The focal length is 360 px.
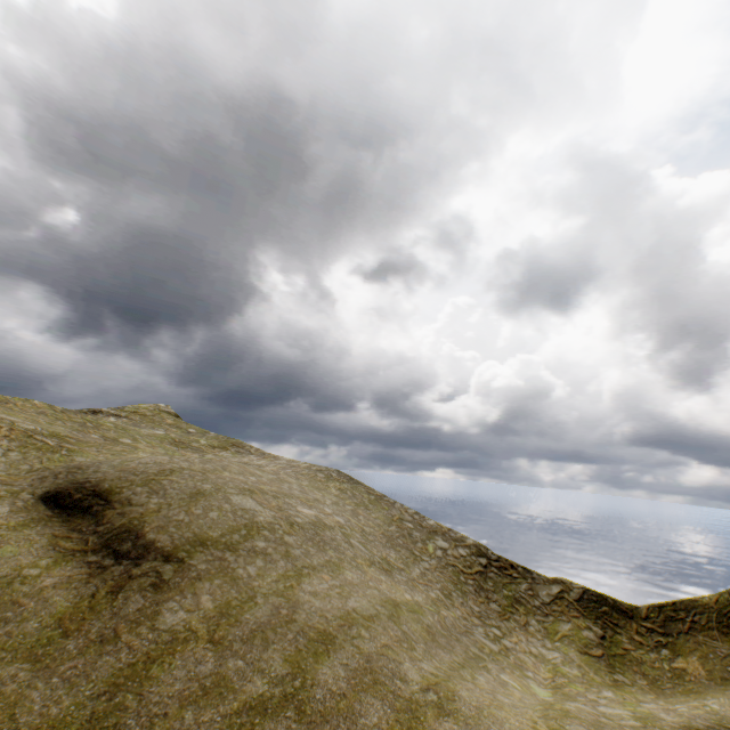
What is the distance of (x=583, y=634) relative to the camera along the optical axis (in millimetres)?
23078

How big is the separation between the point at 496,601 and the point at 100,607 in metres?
23.9

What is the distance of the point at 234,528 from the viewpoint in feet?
52.6

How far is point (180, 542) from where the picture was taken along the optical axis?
14.1 metres

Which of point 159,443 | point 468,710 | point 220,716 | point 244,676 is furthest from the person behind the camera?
point 159,443

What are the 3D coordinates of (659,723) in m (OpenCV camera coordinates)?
(11.07, 13.47, 13.70)

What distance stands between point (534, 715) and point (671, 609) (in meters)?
20.6

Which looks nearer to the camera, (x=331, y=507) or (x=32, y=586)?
(x=32, y=586)

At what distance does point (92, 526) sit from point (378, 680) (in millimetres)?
12388

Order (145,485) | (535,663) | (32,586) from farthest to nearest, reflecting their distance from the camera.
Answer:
1. (535,663)
2. (145,485)
3. (32,586)

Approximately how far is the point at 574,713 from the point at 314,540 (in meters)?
11.9

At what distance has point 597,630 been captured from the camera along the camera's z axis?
76.9 ft

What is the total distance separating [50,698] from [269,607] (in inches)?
221

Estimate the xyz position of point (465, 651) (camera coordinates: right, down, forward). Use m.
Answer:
(4.44, 12.61, 16.05)

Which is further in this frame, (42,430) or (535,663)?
(42,430)

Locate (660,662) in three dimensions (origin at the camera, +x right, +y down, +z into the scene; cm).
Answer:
(1731, 1738, 2134)

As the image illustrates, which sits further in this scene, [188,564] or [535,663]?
[535,663]

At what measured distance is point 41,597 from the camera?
1097 cm

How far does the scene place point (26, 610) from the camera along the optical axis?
10.5 m

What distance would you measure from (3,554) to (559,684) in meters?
24.7

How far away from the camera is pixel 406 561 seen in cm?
2448

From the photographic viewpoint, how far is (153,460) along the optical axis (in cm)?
2053

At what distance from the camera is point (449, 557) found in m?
27.9
